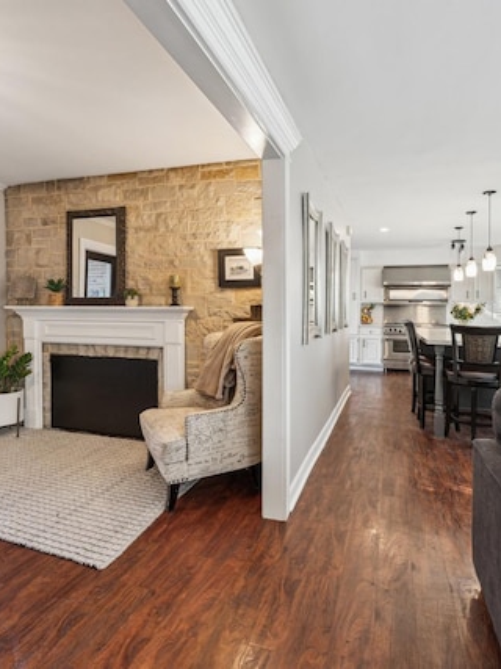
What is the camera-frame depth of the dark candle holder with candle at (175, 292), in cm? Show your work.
Edge pixels: (174, 274), (175, 306)
Physical span across the view ≈ 28.9 cm
Apparent span = √((175 - 174)² + (306 - 274)²) = 32 px
Focal length ≈ 420 px
Distance from the camera = focal length × physical span / apparent span = 420 × 28.9 / 32 = 379.3 cm
